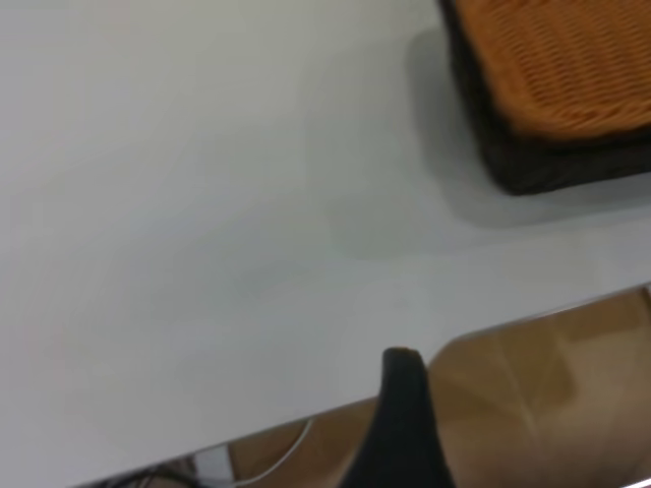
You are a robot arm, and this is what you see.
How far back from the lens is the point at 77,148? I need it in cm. 53.7
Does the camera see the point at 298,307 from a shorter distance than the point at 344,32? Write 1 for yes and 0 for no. 1
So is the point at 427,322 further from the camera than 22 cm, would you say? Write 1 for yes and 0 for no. 1
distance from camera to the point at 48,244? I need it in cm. 50.6
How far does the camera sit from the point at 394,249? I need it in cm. 50.5
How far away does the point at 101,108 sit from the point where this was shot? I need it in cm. 55.2
